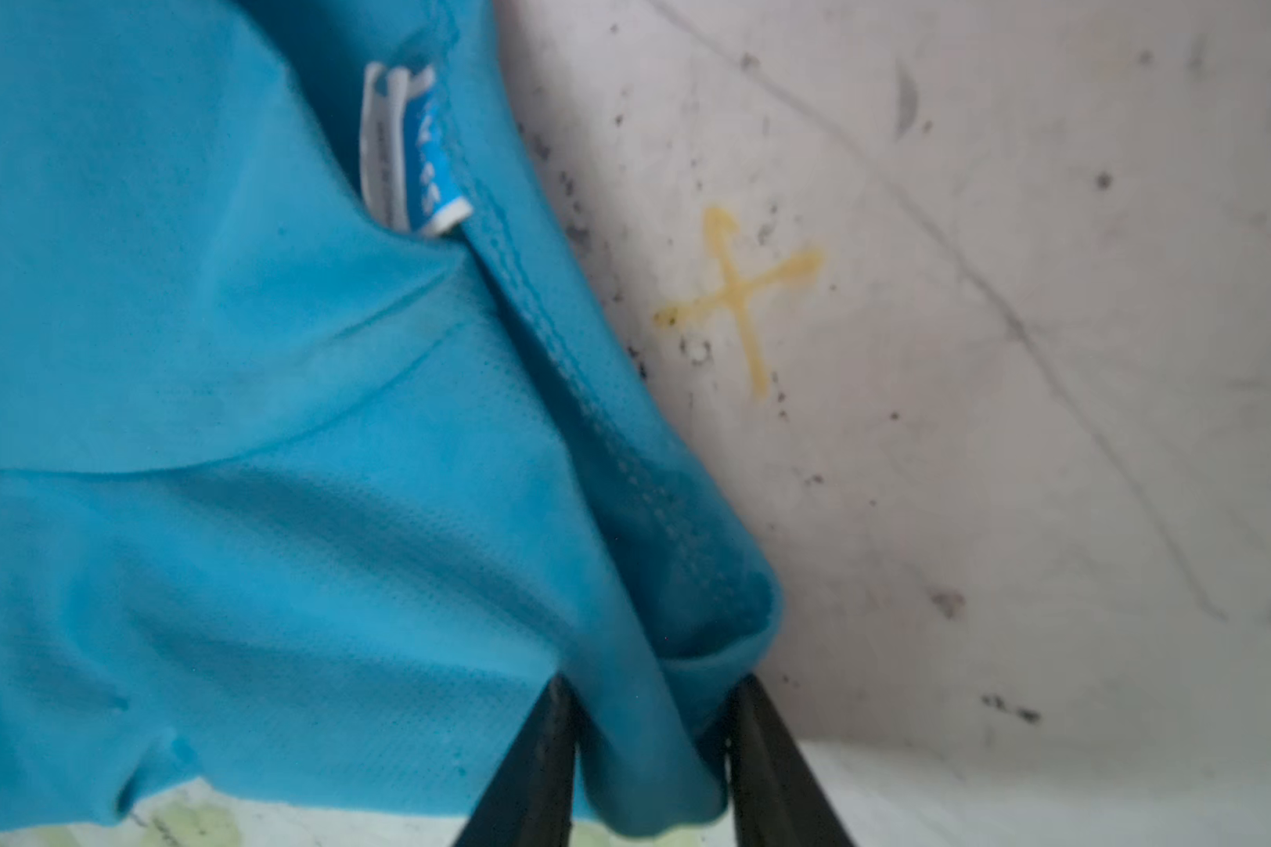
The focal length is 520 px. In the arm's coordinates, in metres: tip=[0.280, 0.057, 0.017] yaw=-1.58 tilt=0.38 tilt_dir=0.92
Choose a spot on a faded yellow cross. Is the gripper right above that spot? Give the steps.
Faded yellow cross: pixel (740, 290)
Where the gripper would land: (644, 705)
Offset right in the image ≈ 0.013 m
Offset up in the image ≈ 0.068 m
Image right, in the arm's axes = (cos(yaw), sin(yaw)) = (cos(-1.58), sin(-1.58)) = (-0.009, -1.000)
Image up, in the arm's axes = (-sin(yaw), cos(yaw)) = (1.000, -0.009)
Move = offset right * image right + offset up * image up = 0.013 * (-0.009, -1.000) + 0.068 * (1.000, -0.009) = (0.068, -0.014) m
New position = tip + move = (0.280, 0.057) + (0.068, -0.014) = (0.348, 0.043) m
Distance to move = sqrt(0.068^2 + (-0.014)^2) = 0.069 m
Lined up (within 0.02 m)? 0.069 >= 0.02, so no
